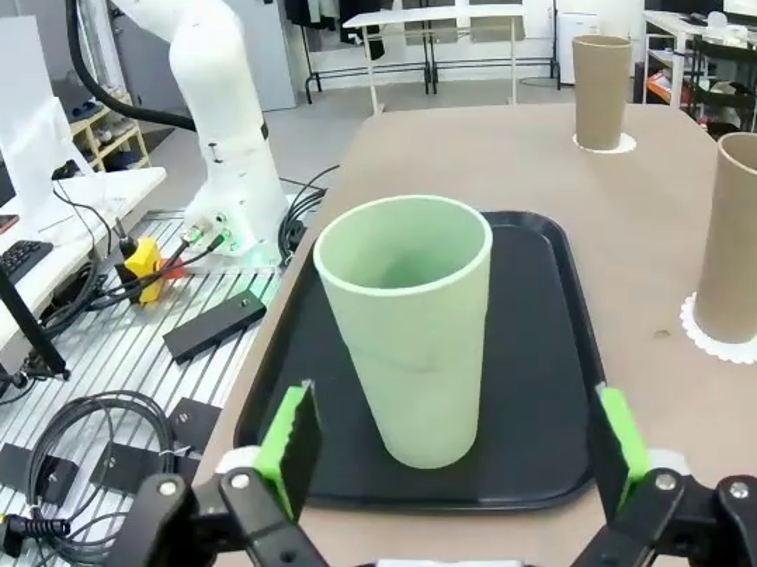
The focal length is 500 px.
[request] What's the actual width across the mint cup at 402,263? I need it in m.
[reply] around 0.074 m
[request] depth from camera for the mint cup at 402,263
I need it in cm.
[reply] around 29.3 cm
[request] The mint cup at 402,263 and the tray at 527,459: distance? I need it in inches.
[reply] around 6.0 in
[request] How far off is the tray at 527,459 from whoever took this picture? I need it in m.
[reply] around 0.306 m
